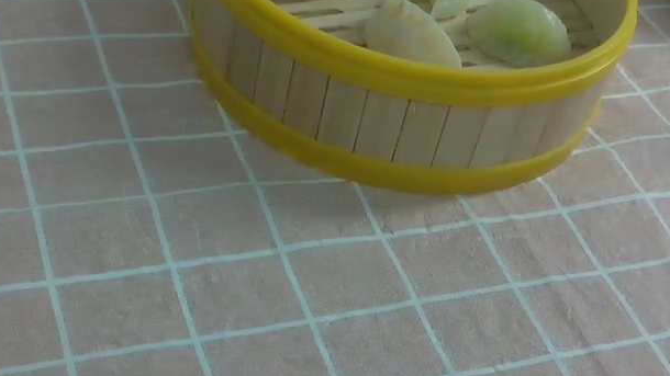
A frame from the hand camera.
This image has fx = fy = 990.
**Question:** Do you think the steamer at pixel (406, 118) or the spot at (543, 20) is closer to the camera?
A. the spot at (543, 20)
B. the steamer at pixel (406, 118)
**Answer:** B

**Question:** From this vantage point, how far off is the spot at (332, 18)?
A. 52.6 cm
B. 146.9 cm
C. 87.9 cm
D. 31.5 cm
**Answer:** A

**Question:** Compared with the spot at (417, 139), is the spot at (49, 352) farther from the camera?
A. No
B. Yes
**Answer:** A

**Question:** How far is the spot at (267, 177) from me, looking through this camera?
A. 25.4 cm
B. 47.3 cm
C. 13.6 cm
**Answer:** B

**Question:** How far off is the steamer at pixel (406, 118) from the spot at (209, 150)?
A. 4.5 cm
B. 9.7 cm
**Answer:** B

